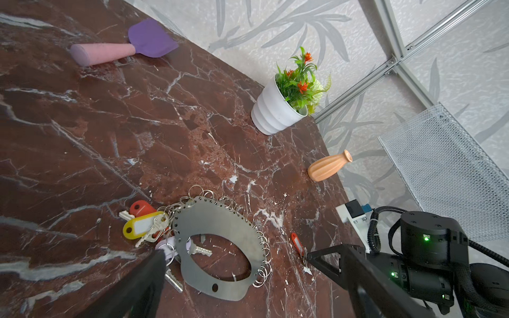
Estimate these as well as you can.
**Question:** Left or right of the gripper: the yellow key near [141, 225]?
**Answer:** Relative to the end effector, the yellow key near [141, 225] falls on the left.

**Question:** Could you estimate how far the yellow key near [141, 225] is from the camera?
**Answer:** In this image, the depth of the yellow key near [141, 225] is roughly 21.4 centimetres.

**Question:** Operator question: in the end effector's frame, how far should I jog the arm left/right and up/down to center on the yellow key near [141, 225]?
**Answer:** To center the yellow key near [141, 225] on the tool axis, the gripper moves 13.3 centimetres left and 7.6 centimetres down.

